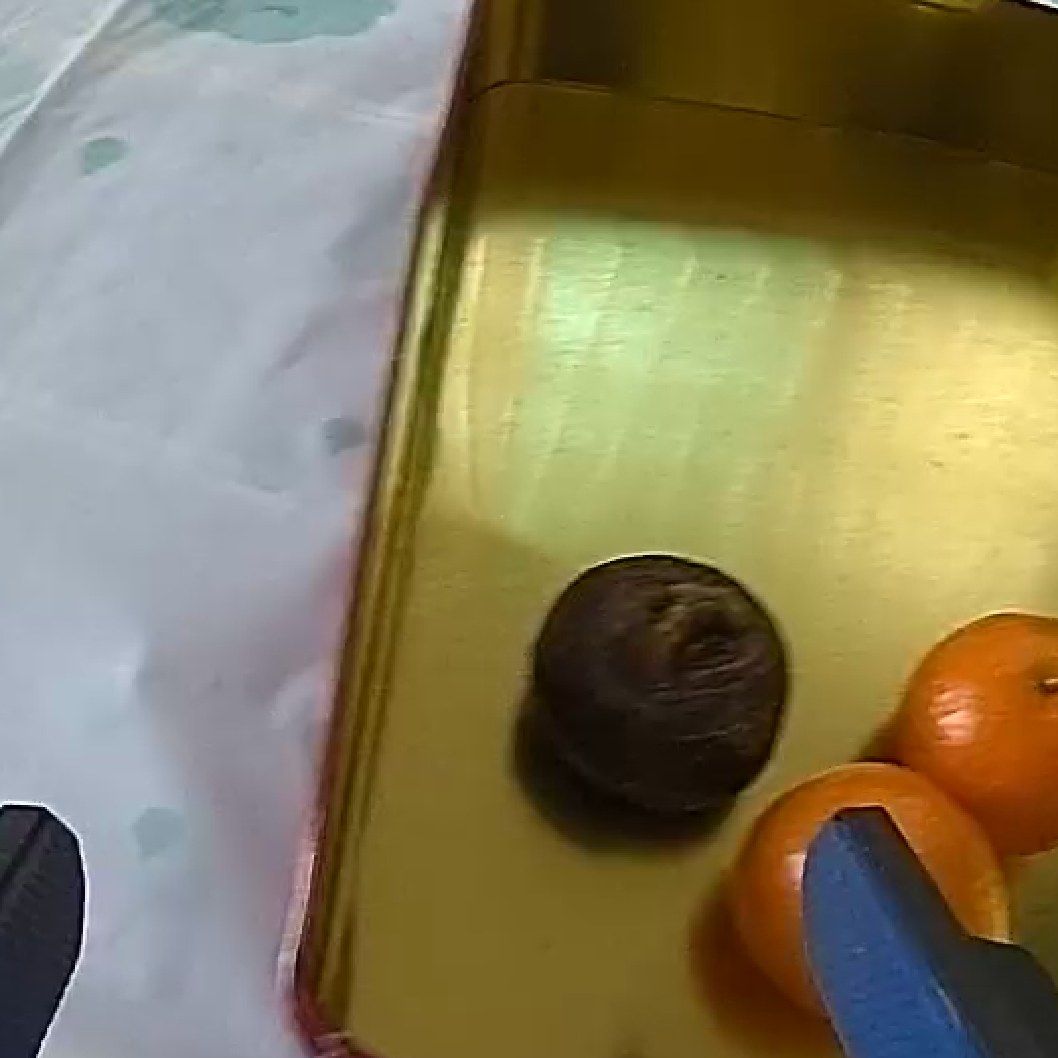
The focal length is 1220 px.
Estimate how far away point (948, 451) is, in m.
0.229
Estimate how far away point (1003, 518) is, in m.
0.220
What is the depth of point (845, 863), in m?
0.104
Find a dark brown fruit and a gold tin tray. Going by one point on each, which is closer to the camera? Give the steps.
Dark brown fruit: pixel (654, 666), depth ~ 16.9 cm
Gold tin tray: pixel (906, 301), depth ~ 25.2 cm
Comparison: 16.9 < 25.2
Closer: dark brown fruit
